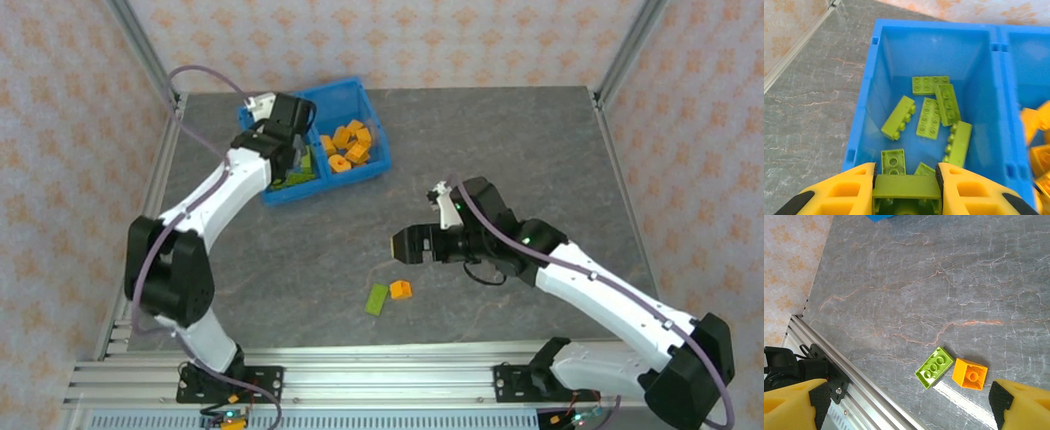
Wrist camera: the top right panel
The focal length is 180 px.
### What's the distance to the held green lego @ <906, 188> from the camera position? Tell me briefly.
Depth: 0.077 m.

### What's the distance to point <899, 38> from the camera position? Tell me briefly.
Depth: 0.237 m.

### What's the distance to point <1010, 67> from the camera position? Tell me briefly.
Depth: 0.190 m.

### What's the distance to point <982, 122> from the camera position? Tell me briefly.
Depth: 0.212 m.

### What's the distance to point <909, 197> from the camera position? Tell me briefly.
Depth: 0.074 m.

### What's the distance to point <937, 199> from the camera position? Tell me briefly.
Depth: 0.074 m.

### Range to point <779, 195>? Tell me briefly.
Roughly 0.252 m from the viewpoint.

